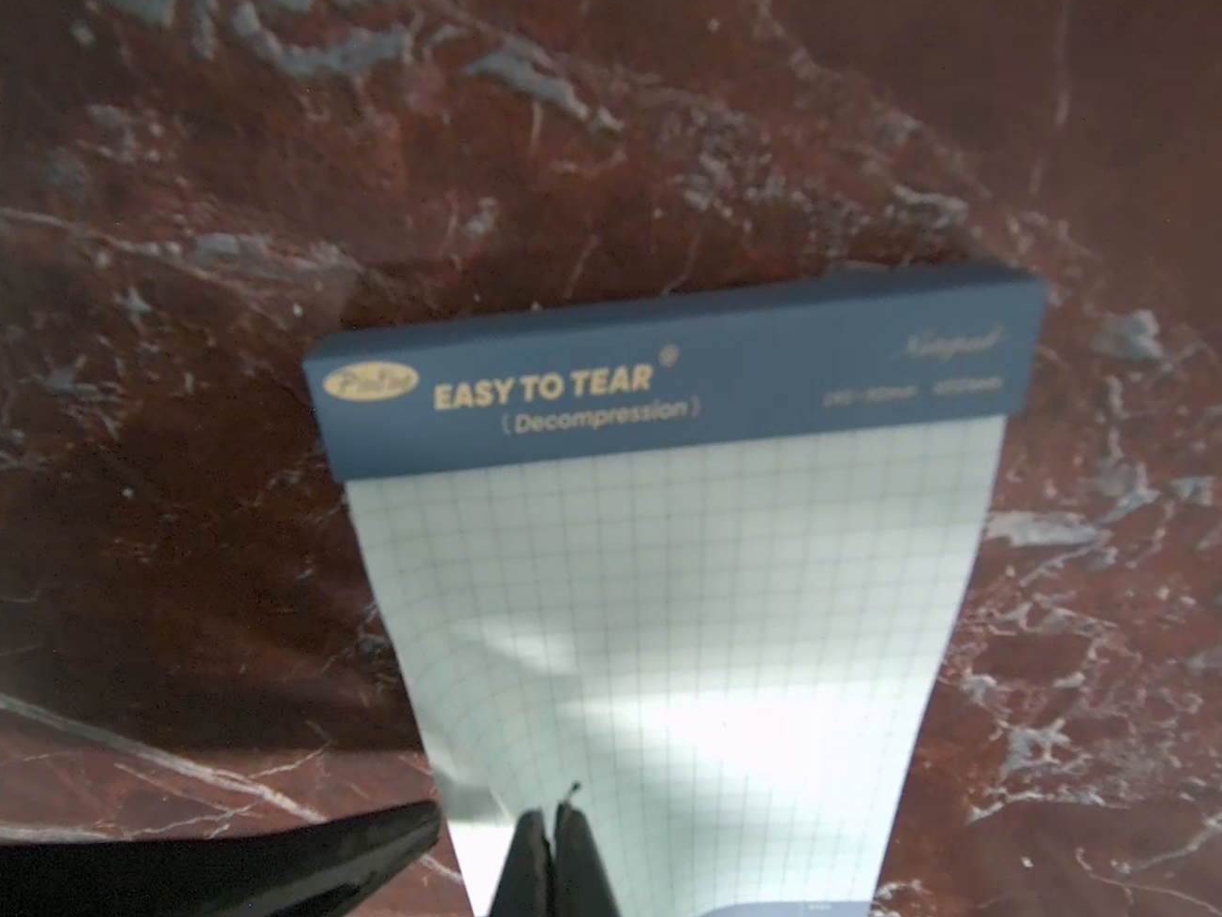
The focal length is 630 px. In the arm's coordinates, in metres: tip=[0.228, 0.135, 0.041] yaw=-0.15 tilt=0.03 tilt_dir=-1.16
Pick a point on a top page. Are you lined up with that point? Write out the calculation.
Top page: at (675, 629)
Where the gripper would land: (549, 679)
Error right in the picture ≈ 0.024 m
Error up in the picture ≈ 0.012 m
Picture right, in the arm's axes = (cos(yaw), sin(yaw)) = (cos(-0.15), sin(-0.15)) = (0.989, -0.149)
Picture up, in the arm's axes = (-sin(yaw), cos(yaw)) = (0.149, 0.989)
Move = error right × picture right + error up × picture up = 0.024 × (0.989, -0.149) + 0.012 × (0.149, 0.989) = (0.026, 0.008) m
Target = tip + move = (0.228, 0.135) + (0.026, 0.008) = (0.254, 0.143) m
Length of the move = √(0.026² + 0.008²) = 0.027 m
Lined up (within 0.02 m)? 0.027 ≥ 0.02, so no
